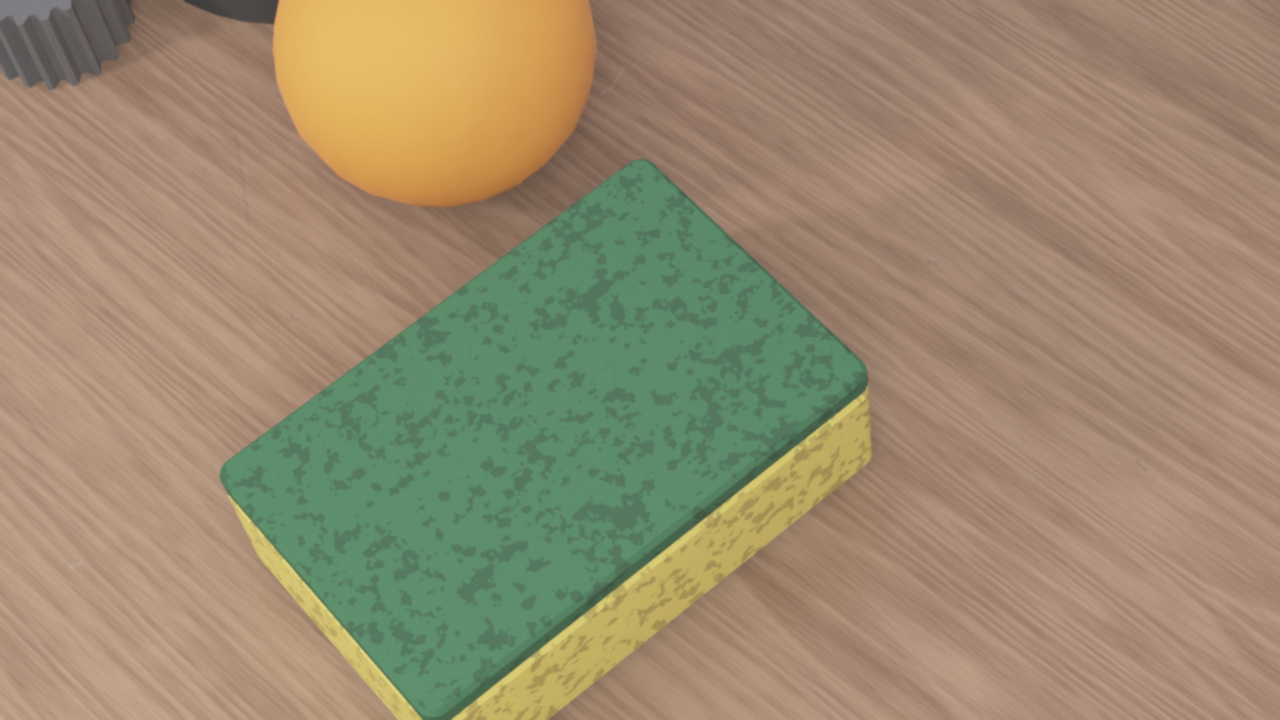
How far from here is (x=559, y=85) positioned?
1.777 feet

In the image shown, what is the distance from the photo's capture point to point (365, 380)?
51.5cm

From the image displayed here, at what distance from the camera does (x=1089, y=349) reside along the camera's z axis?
0.543m

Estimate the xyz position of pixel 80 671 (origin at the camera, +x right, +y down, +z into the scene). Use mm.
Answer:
(-110, 61, 529)

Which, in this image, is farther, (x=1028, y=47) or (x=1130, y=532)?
(x=1028, y=47)

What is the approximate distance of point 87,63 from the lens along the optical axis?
0.600 m

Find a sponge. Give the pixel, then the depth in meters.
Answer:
(554, 458), 0.502 meters

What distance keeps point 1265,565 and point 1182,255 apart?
0.072 meters

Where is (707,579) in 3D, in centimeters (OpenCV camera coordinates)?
(1.3, 4.2, 51.8)

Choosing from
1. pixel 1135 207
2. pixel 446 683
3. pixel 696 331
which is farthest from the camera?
pixel 1135 207

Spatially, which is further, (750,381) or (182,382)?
(182,382)

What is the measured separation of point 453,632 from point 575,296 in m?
0.073

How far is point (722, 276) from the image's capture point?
0.519 m

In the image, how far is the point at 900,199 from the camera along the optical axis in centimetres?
56.6

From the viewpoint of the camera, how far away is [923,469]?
1.748ft

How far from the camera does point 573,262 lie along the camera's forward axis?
1.718 ft

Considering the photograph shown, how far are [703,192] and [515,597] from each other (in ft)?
0.394

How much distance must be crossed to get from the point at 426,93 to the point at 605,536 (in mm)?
99
